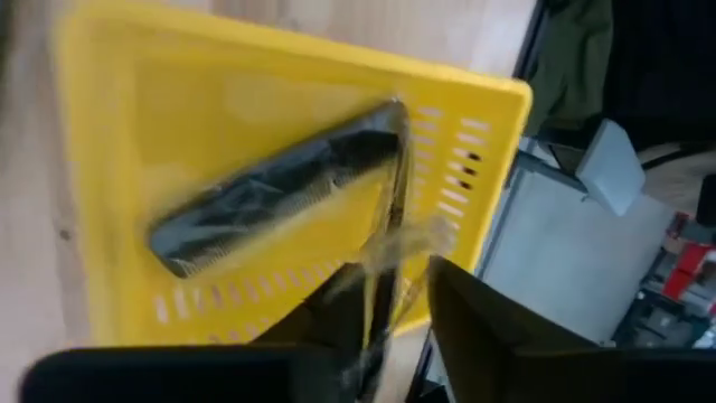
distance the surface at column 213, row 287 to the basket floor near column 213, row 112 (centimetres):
8
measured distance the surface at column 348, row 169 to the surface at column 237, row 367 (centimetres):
15
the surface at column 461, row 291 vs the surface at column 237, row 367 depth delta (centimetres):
4
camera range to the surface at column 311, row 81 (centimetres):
15
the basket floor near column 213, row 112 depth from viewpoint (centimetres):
14
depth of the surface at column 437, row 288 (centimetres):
9
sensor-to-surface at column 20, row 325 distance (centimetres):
13
